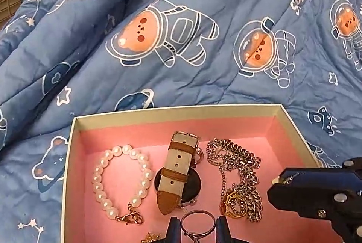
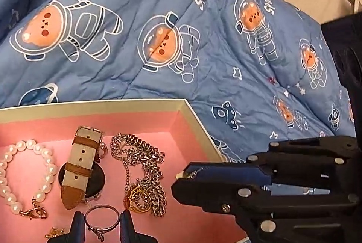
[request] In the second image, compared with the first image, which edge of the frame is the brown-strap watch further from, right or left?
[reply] right
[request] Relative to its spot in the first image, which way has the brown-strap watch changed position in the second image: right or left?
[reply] left
